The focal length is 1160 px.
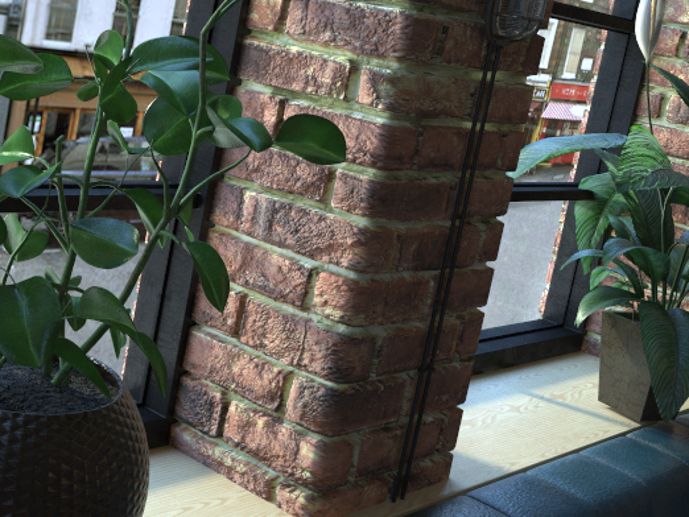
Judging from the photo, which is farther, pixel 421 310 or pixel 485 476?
pixel 485 476

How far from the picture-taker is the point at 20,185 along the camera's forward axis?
40.8 inches

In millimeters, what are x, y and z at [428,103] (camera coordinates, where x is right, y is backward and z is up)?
(97, -1375, 182)

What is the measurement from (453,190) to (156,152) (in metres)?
0.43

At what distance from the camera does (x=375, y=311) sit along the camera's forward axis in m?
1.41

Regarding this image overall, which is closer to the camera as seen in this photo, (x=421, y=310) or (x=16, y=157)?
(x=16, y=157)

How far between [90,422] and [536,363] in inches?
58.0

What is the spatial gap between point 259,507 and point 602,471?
0.62m

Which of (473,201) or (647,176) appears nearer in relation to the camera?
(473,201)

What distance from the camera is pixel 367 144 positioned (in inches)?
53.2

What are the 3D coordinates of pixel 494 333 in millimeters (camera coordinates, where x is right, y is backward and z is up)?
(284, -2317, -140)

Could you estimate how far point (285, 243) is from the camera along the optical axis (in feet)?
4.69

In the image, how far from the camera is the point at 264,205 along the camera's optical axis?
1446mm

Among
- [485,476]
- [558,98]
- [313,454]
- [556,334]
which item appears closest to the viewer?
[313,454]

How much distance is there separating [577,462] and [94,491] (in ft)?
3.32

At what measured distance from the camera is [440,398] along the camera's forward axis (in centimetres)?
159

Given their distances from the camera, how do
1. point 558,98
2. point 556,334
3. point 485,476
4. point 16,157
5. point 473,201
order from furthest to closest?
1. point 556,334
2. point 558,98
3. point 485,476
4. point 473,201
5. point 16,157

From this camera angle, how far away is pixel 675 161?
2412 mm

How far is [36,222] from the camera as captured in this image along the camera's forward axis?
108 cm

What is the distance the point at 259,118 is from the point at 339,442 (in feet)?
1.33

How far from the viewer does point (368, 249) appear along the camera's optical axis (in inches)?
53.9

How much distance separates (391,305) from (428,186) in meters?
0.15

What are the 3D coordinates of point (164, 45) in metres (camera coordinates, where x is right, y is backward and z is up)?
(-0.16, -1.03, 0.19)
